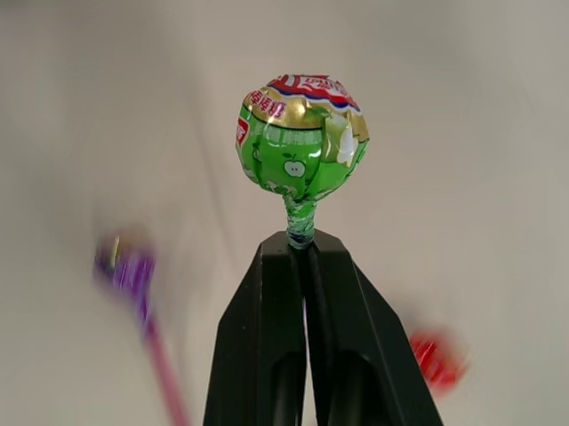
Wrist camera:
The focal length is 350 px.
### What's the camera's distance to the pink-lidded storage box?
no pink-lidded storage box in this image

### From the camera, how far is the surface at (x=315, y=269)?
0.076 meters

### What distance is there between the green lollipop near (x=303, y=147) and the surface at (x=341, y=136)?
0.009 meters

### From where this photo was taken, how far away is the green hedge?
no green hedge in this image

